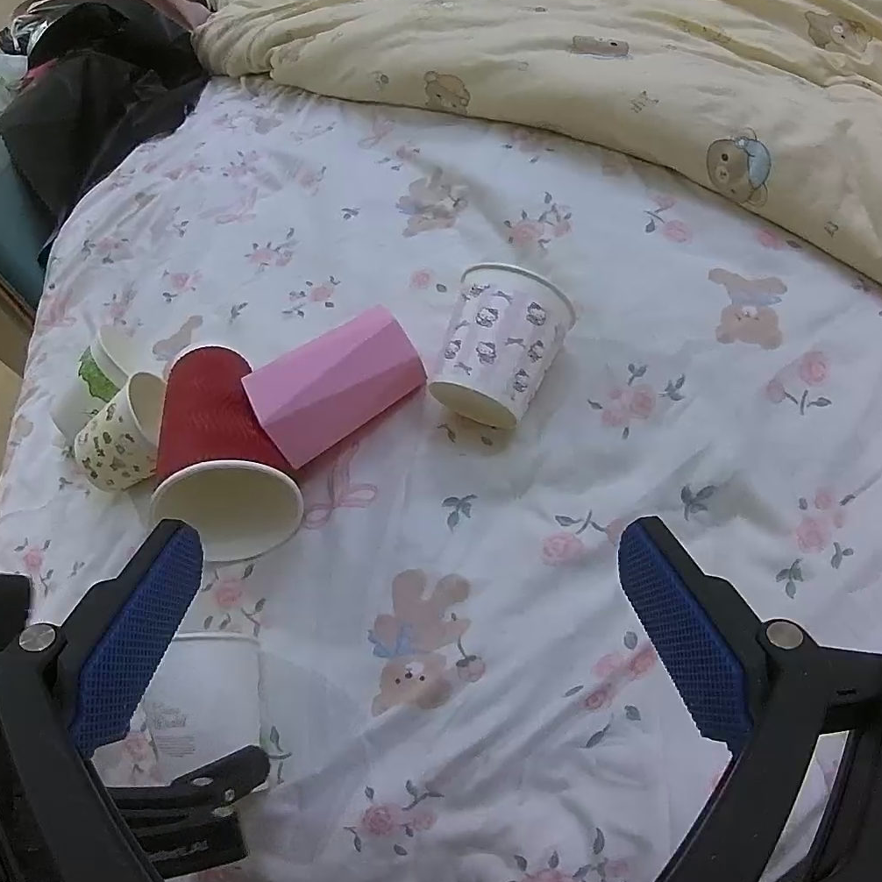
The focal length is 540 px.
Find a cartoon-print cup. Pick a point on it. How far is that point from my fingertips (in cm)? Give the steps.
Where the fingertips would meet: at (413, 522), depth ≈ 12.9 cm
Cartoon-print cup: at (511, 318), depth ≈ 27.1 cm
Forward = object depth − fingertip depth = 27.1 − 12.9 = 14.2 cm
Right of the fingertips ≈ 5.1 cm
Down from the fingertips ≈ -6.5 cm
Total distance = √(forward² + right² + down²) = √(14.2² + 5.1² + (-6.5)²) = 16.4 cm
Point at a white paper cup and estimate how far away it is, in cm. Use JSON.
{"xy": [204, 690], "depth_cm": 25.1}
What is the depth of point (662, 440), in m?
0.255
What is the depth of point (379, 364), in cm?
29.9
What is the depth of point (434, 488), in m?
0.289
